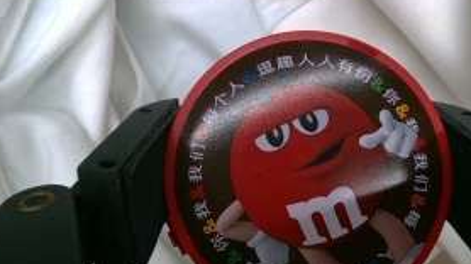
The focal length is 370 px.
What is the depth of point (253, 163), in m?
0.07
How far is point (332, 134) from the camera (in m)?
0.07
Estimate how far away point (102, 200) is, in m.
0.07
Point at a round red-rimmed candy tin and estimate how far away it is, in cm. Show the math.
Position in the image: (309, 175)
Edges: (166, 176), (449, 176)
Span in pixels = 449 − 166 = 283 px
Actual span ≈ 5.8 cm
Distance = focal length × actual span ÷ span in pixels = 370 × 5.8 ÷ 283 = 7.6 cm
